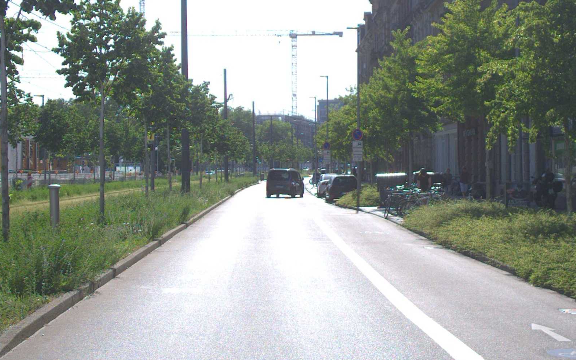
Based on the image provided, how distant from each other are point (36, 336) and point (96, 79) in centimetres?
1536

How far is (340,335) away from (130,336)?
6.64 feet

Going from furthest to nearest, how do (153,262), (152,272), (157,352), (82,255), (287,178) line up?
(287,178)
(153,262)
(152,272)
(82,255)
(157,352)

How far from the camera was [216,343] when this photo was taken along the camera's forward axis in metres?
11.2

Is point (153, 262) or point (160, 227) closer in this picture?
point (153, 262)

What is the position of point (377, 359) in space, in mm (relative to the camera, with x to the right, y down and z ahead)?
(751, 1496, 10388)

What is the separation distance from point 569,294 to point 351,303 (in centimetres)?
367

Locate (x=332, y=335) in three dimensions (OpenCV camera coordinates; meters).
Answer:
(0.43, 1.49, 11.97)

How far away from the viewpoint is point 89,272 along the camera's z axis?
15.4 m

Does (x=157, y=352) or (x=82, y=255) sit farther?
(x=82, y=255)

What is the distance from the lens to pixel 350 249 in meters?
26.0

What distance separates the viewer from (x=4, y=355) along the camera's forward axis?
10.0 m

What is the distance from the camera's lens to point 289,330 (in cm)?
1218

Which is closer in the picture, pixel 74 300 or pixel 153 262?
pixel 74 300

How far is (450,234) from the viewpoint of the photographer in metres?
28.4

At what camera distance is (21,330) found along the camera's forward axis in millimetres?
11151

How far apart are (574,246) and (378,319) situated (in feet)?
21.4

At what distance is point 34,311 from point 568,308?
6.58 meters

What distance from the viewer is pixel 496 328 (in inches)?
501

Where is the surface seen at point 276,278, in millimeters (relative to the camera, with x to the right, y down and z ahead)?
(-164, 1459, 18530)

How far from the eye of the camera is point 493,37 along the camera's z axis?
36519 mm

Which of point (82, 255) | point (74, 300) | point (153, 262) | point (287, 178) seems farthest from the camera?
point (287, 178)

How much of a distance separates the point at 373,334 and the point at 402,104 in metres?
44.8
